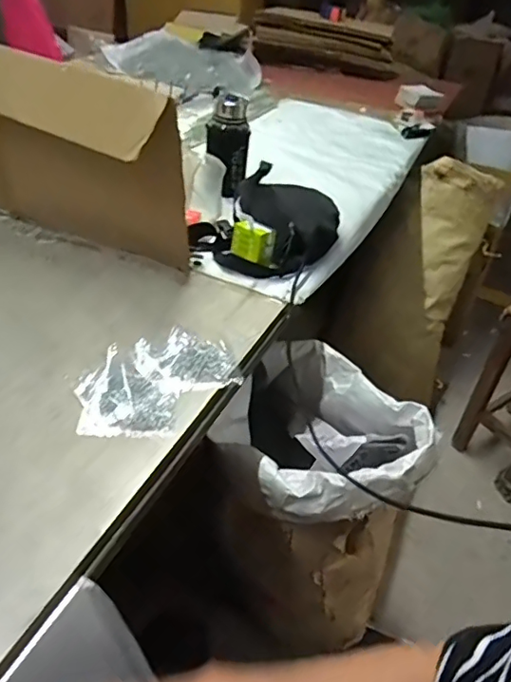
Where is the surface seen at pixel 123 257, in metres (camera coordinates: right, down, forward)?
(-0.213, -0.134, 0.855)

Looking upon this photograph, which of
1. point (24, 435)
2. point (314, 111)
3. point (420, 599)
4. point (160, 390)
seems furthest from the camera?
point (314, 111)

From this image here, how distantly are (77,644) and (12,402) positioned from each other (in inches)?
10.51

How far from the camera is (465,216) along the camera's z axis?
5.270 ft

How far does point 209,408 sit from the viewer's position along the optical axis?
598 mm

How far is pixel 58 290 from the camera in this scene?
761 millimetres

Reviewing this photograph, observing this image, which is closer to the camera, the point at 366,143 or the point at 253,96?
the point at 366,143

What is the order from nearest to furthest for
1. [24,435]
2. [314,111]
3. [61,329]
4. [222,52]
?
1. [24,435]
2. [61,329]
3. [314,111]
4. [222,52]

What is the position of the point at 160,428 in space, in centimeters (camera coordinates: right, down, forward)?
(-10.0, 9.3, 56.1)

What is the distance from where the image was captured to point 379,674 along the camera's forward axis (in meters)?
0.330

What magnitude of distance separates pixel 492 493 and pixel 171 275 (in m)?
1.208

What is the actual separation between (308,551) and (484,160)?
2409 mm

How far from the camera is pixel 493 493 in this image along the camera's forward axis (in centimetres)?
152.9

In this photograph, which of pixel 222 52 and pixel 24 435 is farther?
pixel 222 52

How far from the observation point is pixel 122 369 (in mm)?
604

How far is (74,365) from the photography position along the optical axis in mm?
631

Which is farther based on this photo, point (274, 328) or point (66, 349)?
point (274, 328)

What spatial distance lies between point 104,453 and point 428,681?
0.342m

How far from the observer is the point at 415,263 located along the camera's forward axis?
5.229 feet

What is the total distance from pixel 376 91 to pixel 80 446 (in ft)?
7.440

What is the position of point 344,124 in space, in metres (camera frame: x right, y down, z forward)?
(0.267, -0.650, 1.598)

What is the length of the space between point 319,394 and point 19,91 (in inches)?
25.06

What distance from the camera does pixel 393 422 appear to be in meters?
0.769
